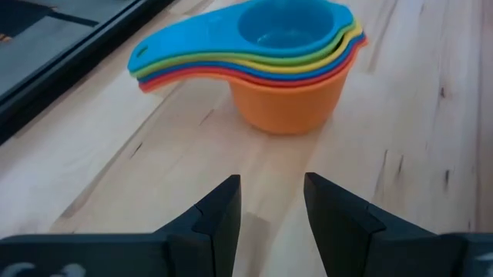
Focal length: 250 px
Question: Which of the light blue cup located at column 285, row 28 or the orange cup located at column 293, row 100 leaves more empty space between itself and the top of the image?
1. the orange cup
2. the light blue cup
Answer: 1. the orange cup

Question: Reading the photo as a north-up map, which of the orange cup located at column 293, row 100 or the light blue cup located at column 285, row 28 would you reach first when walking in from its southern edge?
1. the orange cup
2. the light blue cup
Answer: 1. the orange cup

